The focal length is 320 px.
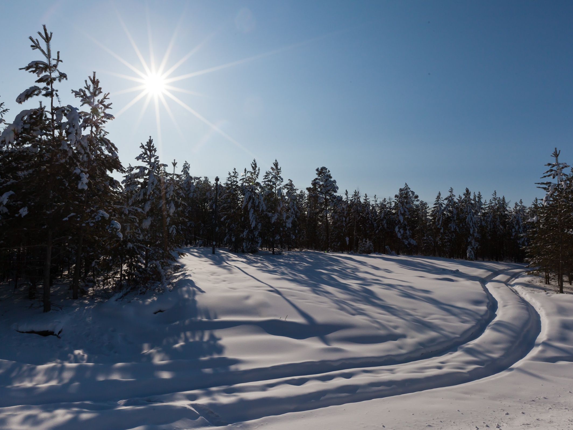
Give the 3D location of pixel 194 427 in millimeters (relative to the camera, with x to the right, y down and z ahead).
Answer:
(-1649, 3810, 5740)

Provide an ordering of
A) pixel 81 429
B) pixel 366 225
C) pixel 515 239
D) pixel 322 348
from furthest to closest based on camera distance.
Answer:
1. pixel 515 239
2. pixel 366 225
3. pixel 322 348
4. pixel 81 429

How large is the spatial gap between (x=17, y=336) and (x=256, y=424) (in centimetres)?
1014

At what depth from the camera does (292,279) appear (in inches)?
812

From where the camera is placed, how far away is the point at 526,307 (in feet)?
52.0

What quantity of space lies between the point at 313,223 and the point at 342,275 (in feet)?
114

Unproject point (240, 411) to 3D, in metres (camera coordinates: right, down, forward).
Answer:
(-0.91, 3.92, 6.39)

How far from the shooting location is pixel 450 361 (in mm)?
9123

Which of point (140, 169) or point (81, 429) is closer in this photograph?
point (81, 429)

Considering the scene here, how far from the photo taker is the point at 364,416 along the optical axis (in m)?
6.10

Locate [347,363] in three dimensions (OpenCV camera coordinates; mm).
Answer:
(1720, 4179, 8942)

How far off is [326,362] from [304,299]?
598 centimetres

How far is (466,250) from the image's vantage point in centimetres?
5611

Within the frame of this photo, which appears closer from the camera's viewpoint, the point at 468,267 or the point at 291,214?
the point at 468,267

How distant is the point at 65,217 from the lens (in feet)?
41.6

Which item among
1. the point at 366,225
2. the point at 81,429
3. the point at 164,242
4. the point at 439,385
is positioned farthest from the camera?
the point at 366,225

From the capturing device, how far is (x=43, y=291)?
49.8ft

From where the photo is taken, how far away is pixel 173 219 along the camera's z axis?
20.4 metres

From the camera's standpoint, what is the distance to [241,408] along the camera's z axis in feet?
21.2

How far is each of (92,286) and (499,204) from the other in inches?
3107

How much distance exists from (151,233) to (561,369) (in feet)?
61.9

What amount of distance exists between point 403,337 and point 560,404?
4545 millimetres

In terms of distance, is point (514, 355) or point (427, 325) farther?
point (427, 325)
